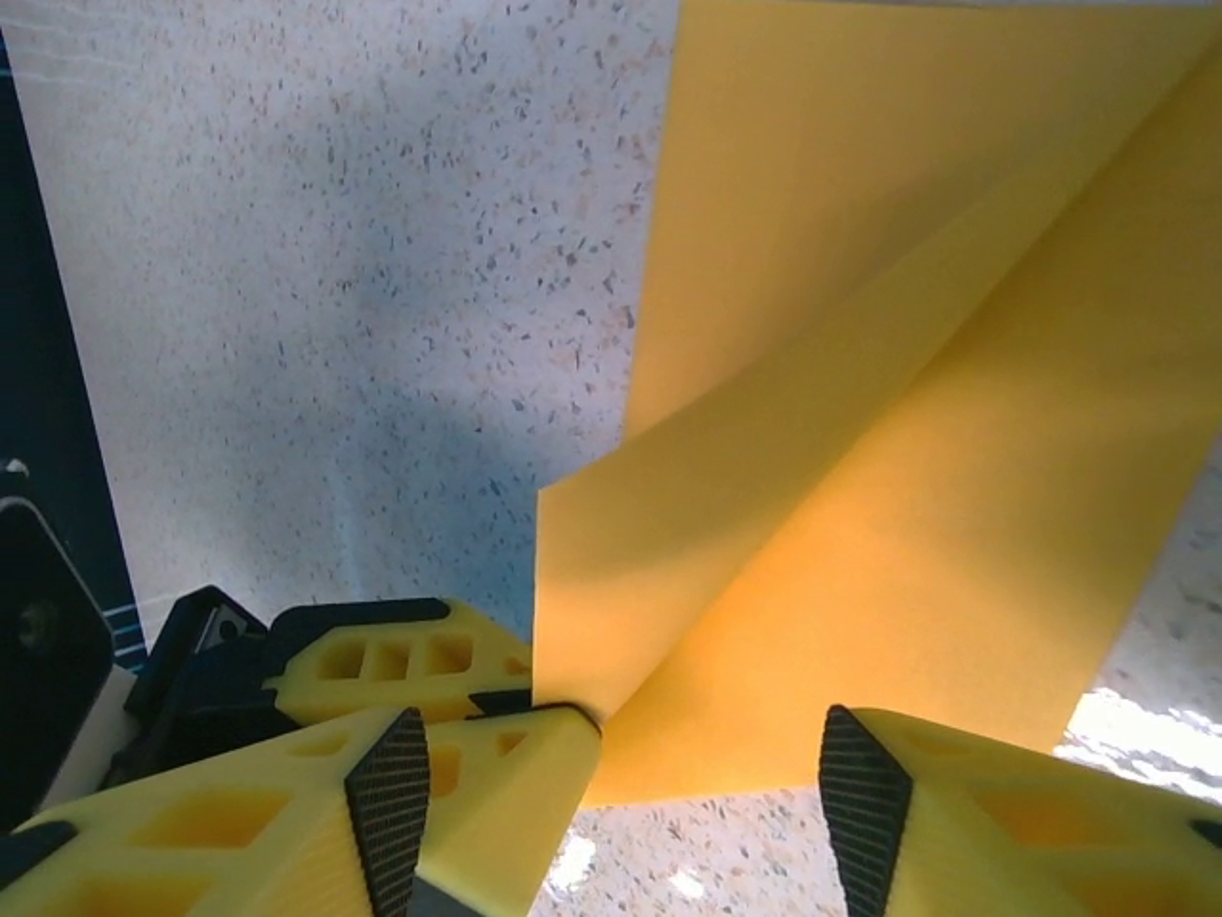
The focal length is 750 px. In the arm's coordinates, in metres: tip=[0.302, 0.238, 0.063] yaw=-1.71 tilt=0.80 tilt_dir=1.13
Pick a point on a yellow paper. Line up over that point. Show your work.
Yellow paper: pixel (825, 530)
Where the gripper would land: (842, 609)
Error right in the image ~ -0.003 m
Error up in the image ~ 0.014 m
Image right, in the arm's axes = (cos(yaw), sin(yaw)) = (cos(-1.71), sin(-1.71)) = (-0.139, -0.990)
Image up, in the arm's axes = (-sin(yaw), cos(yaw)) = (0.990, -0.139)
Move = error right * image right + error up * image up = -0.003 * (-0.139, -0.990) + 0.014 * (0.990, -0.139) = (0.014, 0.001) m
New position = tip + move = (0.302, 0.238) + (0.014, 0.001) = (0.316, 0.239) m
Length of the move = sqrt(0.014**2 + 0.001**2) = 0.014 m
Lined up already (within 0.02 m)? 0.014 < 0.02, so yes
